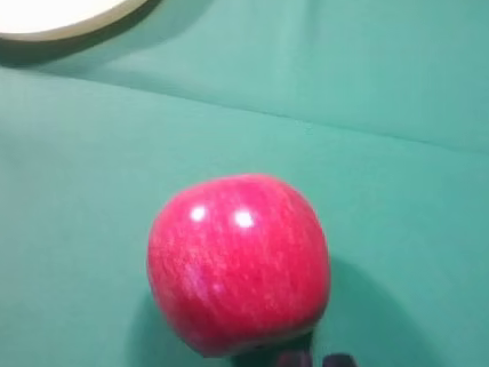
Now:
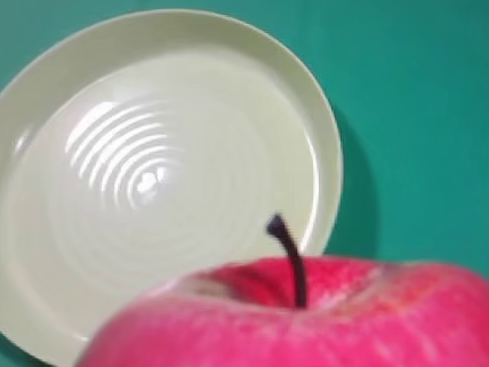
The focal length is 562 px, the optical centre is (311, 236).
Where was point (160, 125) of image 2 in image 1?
out of view
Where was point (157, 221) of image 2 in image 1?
out of view
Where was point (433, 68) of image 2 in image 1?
out of view
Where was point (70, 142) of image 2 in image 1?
out of view
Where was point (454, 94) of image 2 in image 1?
out of view
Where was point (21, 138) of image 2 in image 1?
out of view
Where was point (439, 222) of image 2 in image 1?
out of view
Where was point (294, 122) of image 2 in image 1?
out of view
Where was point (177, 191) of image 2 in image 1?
out of view
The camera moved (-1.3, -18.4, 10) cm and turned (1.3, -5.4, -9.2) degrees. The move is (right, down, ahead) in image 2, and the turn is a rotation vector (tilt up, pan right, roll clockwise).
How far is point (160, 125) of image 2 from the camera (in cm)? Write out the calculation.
Same point in image 1: out of view, so can't triangulate
Estimated depth ~ 29.5 cm
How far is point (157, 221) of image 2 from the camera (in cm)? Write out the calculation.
Same point in image 1: out of view, so can't triangulate
Estimated depth ~ 27.7 cm
